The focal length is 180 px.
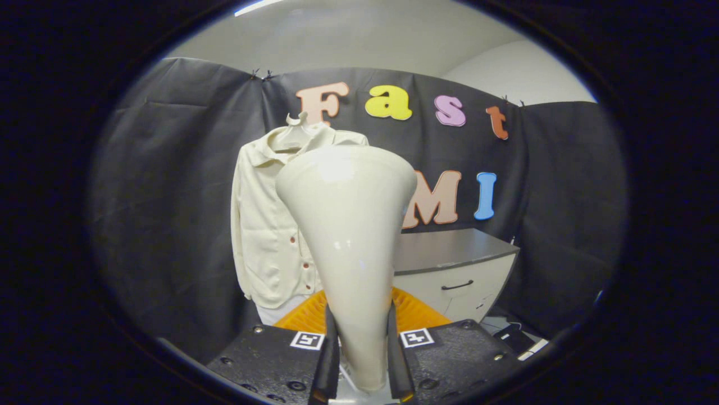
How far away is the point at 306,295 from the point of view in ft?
1.49

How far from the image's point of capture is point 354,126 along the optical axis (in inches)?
30.67

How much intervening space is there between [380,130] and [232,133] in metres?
0.69

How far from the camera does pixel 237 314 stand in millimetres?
520

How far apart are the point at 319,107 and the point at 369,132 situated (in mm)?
289

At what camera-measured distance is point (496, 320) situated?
1.07 meters

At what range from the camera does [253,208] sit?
0.45 meters

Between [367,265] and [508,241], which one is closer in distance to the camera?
[367,265]

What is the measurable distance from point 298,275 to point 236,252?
9.18 inches

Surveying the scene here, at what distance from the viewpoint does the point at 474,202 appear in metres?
0.90

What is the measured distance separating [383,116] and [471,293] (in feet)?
3.06

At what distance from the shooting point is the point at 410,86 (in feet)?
2.48

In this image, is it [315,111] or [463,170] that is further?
[463,170]

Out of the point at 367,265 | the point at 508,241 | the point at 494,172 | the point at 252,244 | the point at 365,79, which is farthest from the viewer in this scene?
the point at 508,241

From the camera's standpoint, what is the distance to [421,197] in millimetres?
856

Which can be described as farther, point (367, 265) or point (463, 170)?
point (463, 170)

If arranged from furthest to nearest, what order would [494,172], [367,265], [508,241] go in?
[508,241] → [494,172] → [367,265]

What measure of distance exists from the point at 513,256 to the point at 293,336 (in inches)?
27.87

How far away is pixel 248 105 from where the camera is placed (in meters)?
0.62

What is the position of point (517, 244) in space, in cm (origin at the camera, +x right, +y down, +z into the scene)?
(115.5, 30.3, 100.5)

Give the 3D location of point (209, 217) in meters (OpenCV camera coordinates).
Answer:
(-0.592, 0.035, 0.517)

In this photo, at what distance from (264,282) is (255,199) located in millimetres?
280

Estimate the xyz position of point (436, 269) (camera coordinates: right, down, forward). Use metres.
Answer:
(0.196, 0.186, 0.450)
